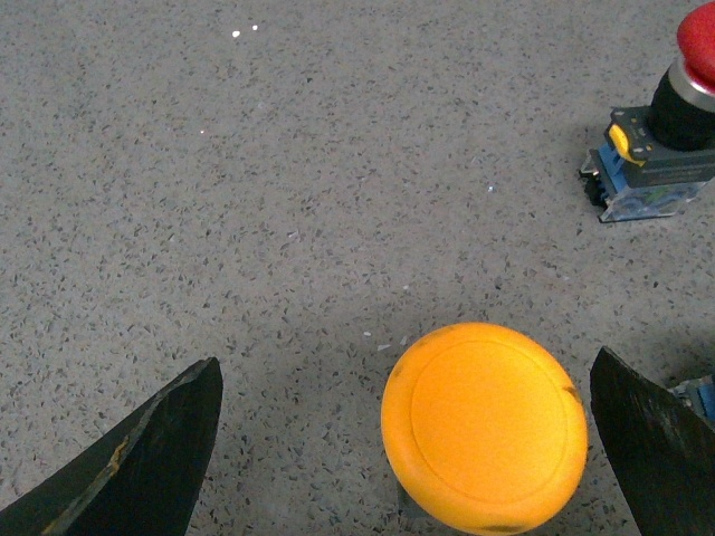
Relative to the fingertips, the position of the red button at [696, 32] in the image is higher.
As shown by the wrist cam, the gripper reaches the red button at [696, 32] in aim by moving up.
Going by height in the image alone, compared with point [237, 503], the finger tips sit higher.
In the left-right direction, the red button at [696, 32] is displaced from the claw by 9 cm right.
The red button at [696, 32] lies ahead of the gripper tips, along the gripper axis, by 8 cm.
